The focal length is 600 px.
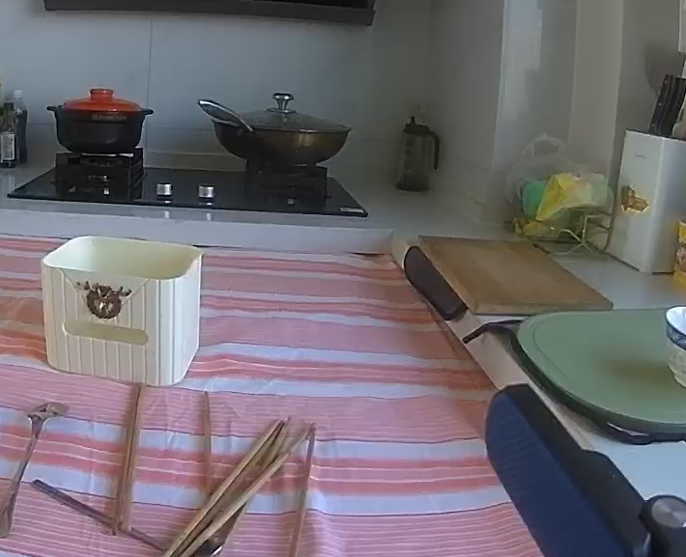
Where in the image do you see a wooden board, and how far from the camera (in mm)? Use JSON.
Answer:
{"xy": [505, 275], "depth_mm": 850}

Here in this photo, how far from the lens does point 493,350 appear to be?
0.677m

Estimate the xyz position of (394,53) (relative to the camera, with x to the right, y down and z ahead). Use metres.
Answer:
(0.159, -0.620, 1.574)

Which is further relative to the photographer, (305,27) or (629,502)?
(305,27)

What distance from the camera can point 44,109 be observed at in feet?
4.733

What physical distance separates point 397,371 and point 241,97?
42.73 inches

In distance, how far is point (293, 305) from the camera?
0.861 metres

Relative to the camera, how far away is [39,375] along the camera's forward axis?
575 mm

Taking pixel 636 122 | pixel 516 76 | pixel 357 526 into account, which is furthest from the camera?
pixel 516 76

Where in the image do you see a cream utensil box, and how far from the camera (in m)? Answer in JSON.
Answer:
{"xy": [123, 306], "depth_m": 0.571}

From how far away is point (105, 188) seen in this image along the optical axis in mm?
1214

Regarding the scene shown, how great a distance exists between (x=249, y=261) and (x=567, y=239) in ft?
2.015

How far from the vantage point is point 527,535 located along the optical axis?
0.438 meters

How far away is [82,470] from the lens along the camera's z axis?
45.2 centimetres

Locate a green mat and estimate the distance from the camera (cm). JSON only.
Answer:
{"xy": [597, 362], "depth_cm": 59.8}

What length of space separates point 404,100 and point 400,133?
94 mm

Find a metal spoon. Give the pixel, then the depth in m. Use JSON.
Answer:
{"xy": [26, 467], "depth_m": 0.434}

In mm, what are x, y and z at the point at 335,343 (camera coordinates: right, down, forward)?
(-8, 83, 759)

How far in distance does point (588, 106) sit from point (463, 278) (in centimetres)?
58.0

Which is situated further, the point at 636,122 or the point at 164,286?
the point at 636,122

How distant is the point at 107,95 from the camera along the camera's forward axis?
1.226 meters
